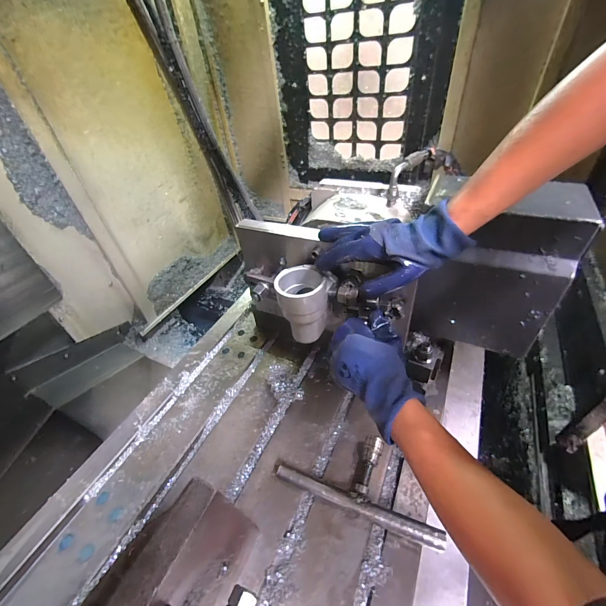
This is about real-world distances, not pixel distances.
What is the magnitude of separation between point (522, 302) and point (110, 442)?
0.713m

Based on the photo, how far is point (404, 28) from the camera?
917mm

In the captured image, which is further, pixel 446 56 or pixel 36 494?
pixel 446 56

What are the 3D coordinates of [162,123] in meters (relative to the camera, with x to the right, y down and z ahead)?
(-0.525, -0.672, 1.113)

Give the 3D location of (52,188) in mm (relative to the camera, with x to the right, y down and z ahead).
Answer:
(-725, -331, 864)

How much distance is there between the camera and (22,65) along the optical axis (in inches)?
29.50

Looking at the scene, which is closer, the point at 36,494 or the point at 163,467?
the point at 163,467

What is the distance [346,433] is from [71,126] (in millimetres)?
1105

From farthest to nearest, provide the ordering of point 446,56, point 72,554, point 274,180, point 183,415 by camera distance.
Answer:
point 274,180
point 446,56
point 183,415
point 72,554

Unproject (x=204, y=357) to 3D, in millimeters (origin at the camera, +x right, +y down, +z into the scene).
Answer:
(-221, 123, 670)

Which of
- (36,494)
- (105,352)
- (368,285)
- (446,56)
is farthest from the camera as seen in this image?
(105,352)

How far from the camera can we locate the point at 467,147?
1.084 metres

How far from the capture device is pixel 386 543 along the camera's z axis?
0.403 m

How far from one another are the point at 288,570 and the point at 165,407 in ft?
1.155

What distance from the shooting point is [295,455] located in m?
0.497

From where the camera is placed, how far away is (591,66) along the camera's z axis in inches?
9.49

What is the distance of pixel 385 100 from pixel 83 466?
1.328 m

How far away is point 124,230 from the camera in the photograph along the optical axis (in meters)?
1.082

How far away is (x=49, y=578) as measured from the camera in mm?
406

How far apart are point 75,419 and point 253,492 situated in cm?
71.9

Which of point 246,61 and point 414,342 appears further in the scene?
point 246,61

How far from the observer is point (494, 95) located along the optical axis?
995mm

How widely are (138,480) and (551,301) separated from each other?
67.4 cm
